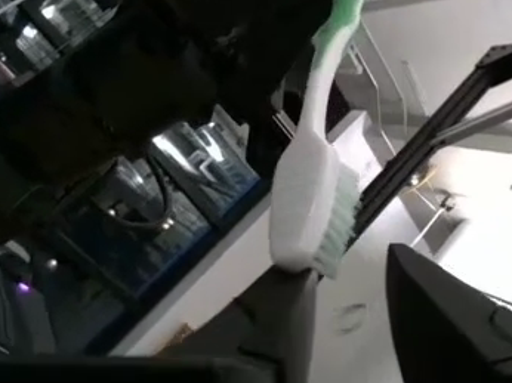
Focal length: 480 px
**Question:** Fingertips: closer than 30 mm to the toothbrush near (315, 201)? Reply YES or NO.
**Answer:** YES

